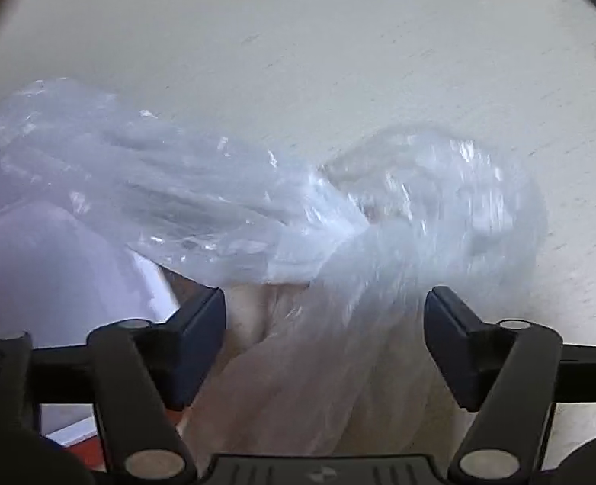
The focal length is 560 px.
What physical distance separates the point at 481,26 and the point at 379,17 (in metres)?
0.075

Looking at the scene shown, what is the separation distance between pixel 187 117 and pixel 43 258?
0.420ft

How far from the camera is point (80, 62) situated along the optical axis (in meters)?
0.363

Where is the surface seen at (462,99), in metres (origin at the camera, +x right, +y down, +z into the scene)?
(0.098, -0.083, 0.322)

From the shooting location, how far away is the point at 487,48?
35.5 cm

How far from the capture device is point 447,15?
0.383m

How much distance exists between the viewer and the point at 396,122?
12.25 inches

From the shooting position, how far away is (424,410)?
0.186 meters

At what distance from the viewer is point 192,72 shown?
34.8 cm

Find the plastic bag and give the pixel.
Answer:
(286, 210)

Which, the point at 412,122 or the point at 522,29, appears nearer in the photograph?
the point at 412,122

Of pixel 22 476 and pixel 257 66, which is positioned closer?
pixel 22 476

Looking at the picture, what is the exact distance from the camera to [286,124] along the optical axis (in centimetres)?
31.3

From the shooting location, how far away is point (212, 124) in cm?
31.5

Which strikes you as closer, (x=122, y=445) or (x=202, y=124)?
(x=122, y=445)

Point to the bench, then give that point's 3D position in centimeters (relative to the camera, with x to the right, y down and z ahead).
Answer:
(393, 43), at (6.4, -13.2, 36.1)

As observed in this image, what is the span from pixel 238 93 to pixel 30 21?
0.218 meters

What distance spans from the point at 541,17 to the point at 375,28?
13.3 cm

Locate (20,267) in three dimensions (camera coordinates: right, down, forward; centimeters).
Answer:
(-12.0, 1.4, 22.8)
